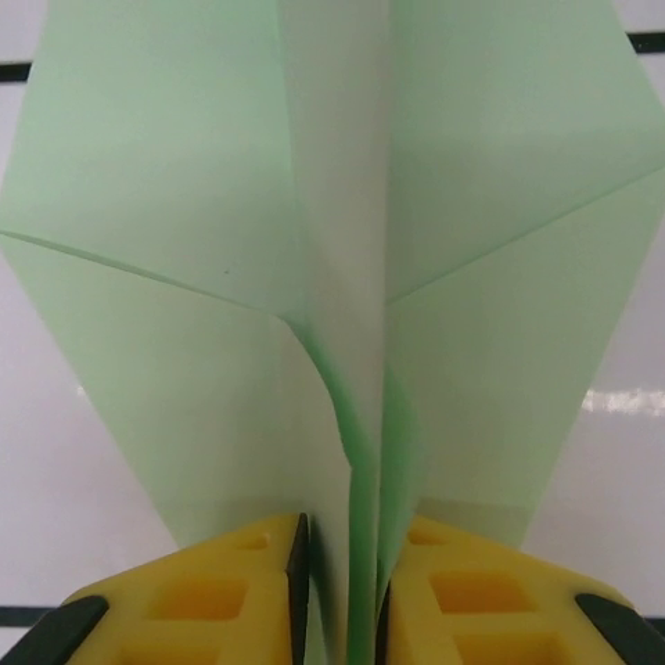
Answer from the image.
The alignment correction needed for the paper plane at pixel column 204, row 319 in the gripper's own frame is 0.9 inches left and 1.3 inches up.
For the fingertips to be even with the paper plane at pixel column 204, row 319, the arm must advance 0.8 inches.
